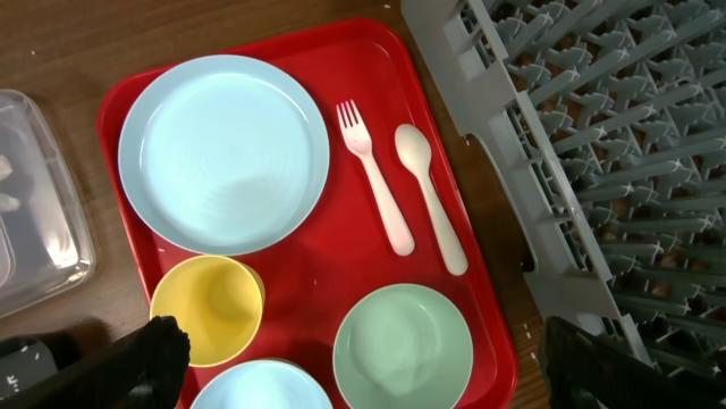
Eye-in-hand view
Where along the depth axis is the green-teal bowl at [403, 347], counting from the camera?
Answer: 347 millimetres
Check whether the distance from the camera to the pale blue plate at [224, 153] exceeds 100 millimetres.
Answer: Yes
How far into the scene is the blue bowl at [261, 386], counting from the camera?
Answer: 329 millimetres
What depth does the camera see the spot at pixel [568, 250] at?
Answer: 312 millimetres
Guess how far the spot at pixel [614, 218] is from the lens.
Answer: 373 millimetres
